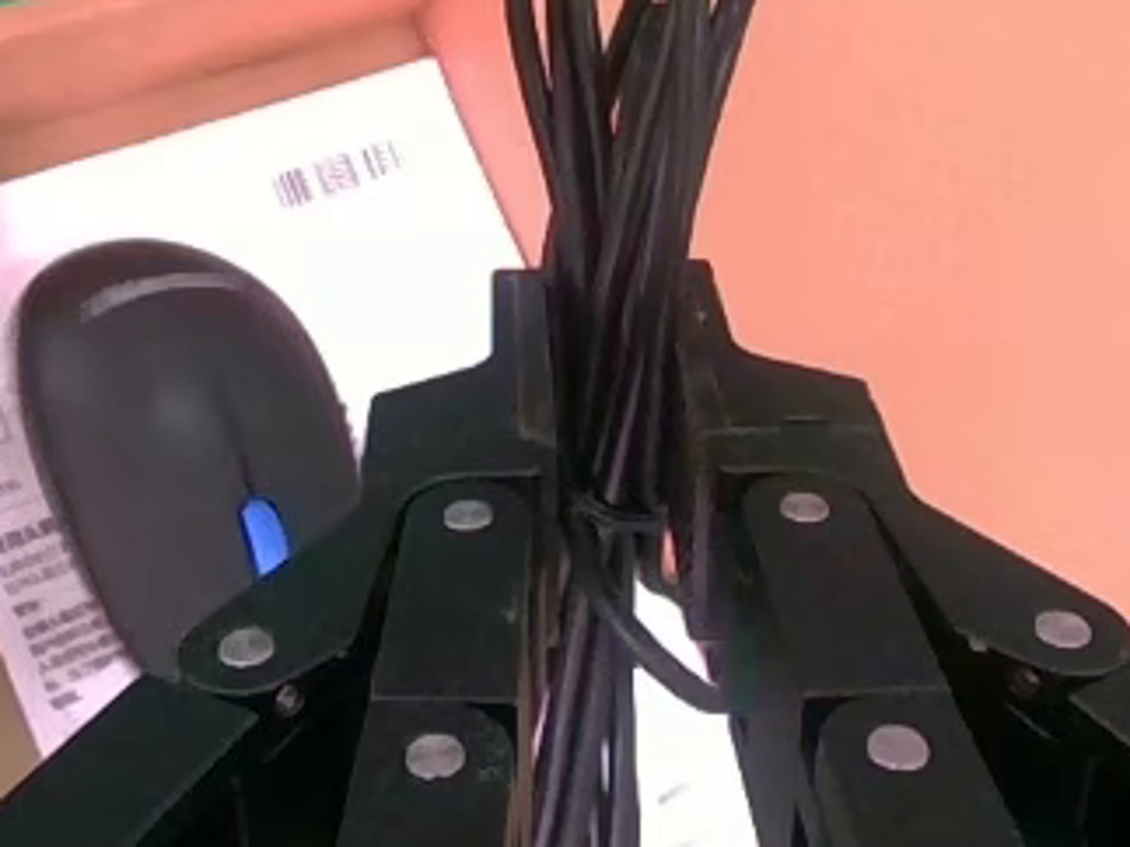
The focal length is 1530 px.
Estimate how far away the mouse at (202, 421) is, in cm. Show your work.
Actual span ≈ 6.4 cm
Endpoints: (49, 502), (318, 361)
Span in the image = √((318 - 49)² + (502 - 361)²) = 304 px
Distance = focal length × actual span / span in the image = 1530 × 6.4 / 304 = 32.2 cm
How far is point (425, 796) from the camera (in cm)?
8.6
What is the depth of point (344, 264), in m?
0.367
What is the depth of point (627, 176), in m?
0.145
